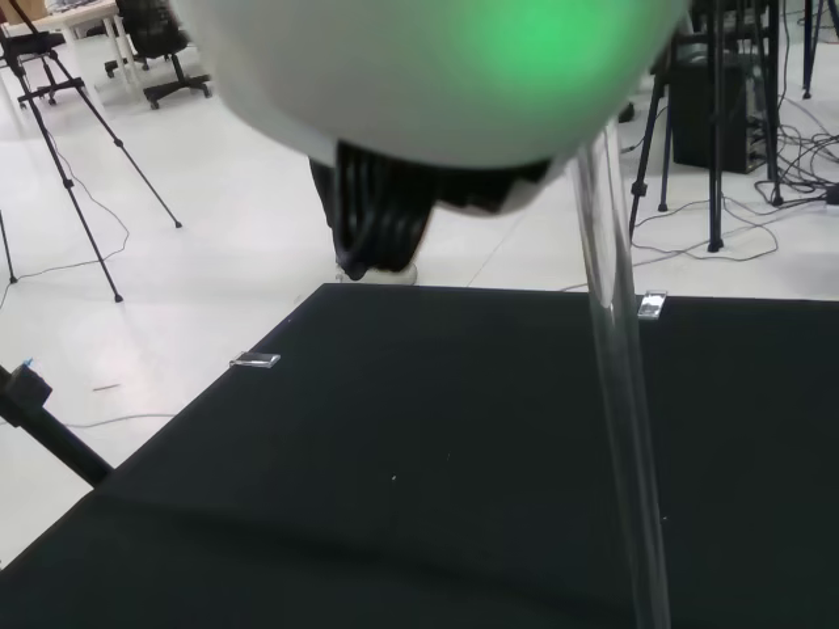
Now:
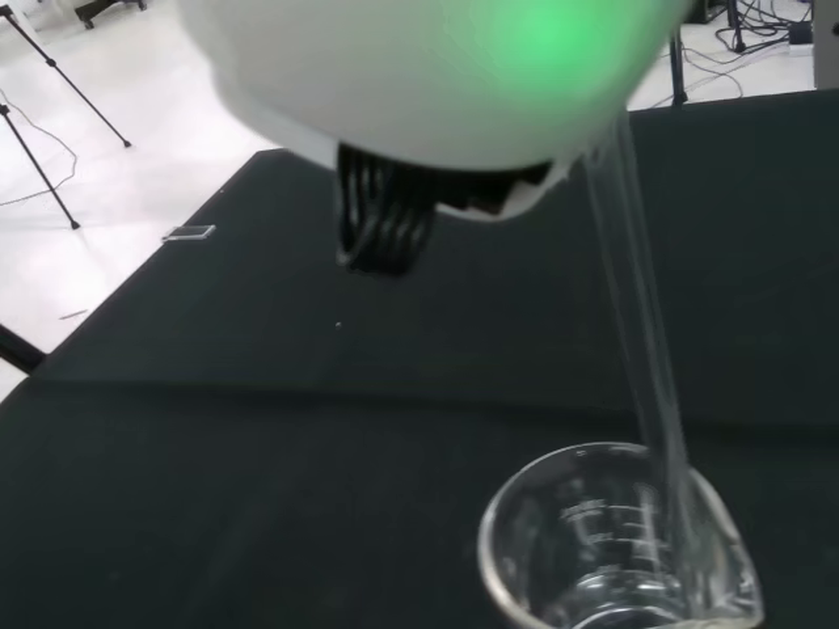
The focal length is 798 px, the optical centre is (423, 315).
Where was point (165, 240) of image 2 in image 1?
[232, 364]
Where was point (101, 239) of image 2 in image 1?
[143, 315]
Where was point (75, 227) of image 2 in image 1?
[118, 300]
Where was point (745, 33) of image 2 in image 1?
[783, 188]
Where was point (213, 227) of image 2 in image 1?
[277, 356]
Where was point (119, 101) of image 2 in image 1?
[176, 183]
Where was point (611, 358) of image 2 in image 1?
[653, 555]
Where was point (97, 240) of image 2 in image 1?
[139, 316]
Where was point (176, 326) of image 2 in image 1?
[238, 457]
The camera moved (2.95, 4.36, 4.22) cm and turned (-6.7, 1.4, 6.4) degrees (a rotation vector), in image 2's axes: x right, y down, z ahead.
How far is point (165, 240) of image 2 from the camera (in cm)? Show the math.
Match in image 1: (232, 364)
Lens distortion: small
Without the rotation = (232, 364) rotated by (6.7, -1.4, -6.4) degrees = (213, 293)
Shift in y = 293 - 240 = 53 px
Pixels from centre = 293 - 315 = -22 px
Depth = (focal length · move down - pixels from centre · move ahead) / shift = (798 · 4.36 - (-22) · 4.22) / 53 = (3479.28 - (-92.84)) / 53 = 3572.12 / 53 = 67.4 cm
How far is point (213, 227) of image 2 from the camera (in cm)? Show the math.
Match in image 1: (277, 356)
Lens distortion: small
Without the rotation = (277, 356) rotated by (6.7, -1.4, -6.4) degrees = (257, 280)
Shift in y = 280 - 227 = 53 px
Pixels from centre = 280 - 315 = -35 px
Depth = (focal length · move down - pixels from centre · move ahead) / shift = (798 · 4.36 - (-35) · 4.22) / 53 = (3479.28 - (-147.7)) / 53 = 3626.98 / 53 = 68.4 cm
